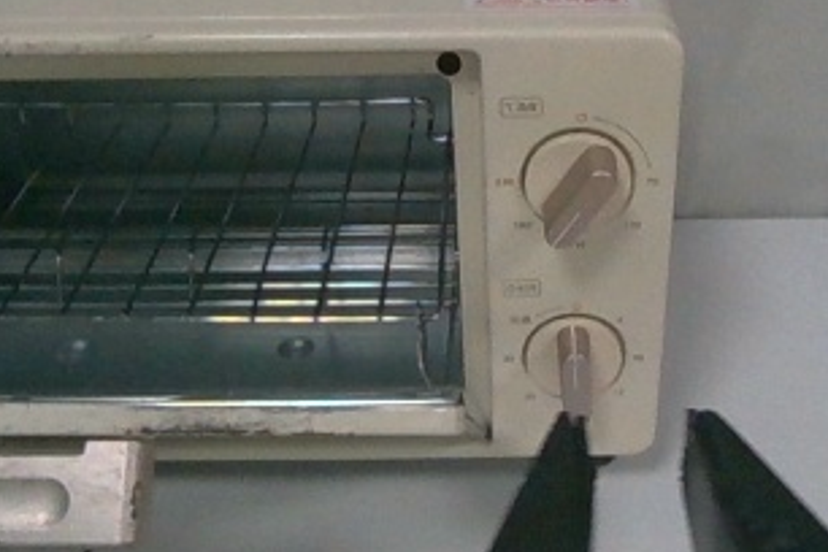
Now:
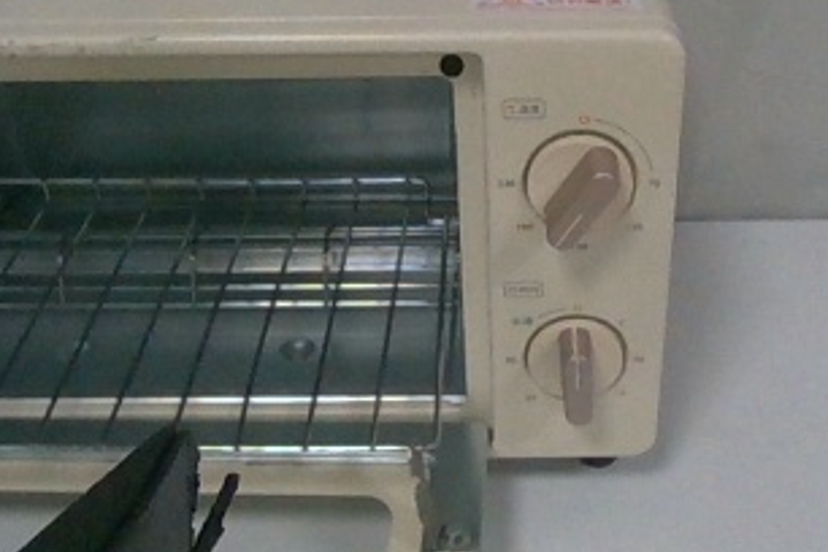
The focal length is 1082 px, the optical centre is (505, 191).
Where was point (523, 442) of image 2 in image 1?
[522, 441]
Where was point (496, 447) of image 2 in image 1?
[495, 446]
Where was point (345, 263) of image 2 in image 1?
[342, 262]
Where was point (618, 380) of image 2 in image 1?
[617, 378]
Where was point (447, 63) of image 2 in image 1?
[445, 61]
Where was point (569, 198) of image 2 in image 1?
[567, 196]
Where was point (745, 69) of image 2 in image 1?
[744, 66]
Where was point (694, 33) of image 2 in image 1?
[693, 31]
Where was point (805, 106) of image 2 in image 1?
[804, 104]
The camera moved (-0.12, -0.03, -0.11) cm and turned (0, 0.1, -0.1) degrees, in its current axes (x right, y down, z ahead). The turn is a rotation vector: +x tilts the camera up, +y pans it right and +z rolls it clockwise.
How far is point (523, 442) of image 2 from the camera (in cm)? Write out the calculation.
In image 1: (522, 441)
Lens distortion: small
With the camera's turn undone = (522, 441) rotated by (0, -0.1, 0.1) degrees = (520, 441)
Shift in x = 520 − 523 = -3 px, too small to triangulate
Depth ≈ 41.9 cm
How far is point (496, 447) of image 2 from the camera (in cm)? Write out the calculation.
In image 1: (495, 446)
Lens distortion: small
With the camera's turn undone = (495, 446) rotated by (0, -0.1, 0.1) degrees = (493, 446)
Shift in x = 493 − 496 = -3 px, too small to triangulate
Depth ≈ 42.1 cm
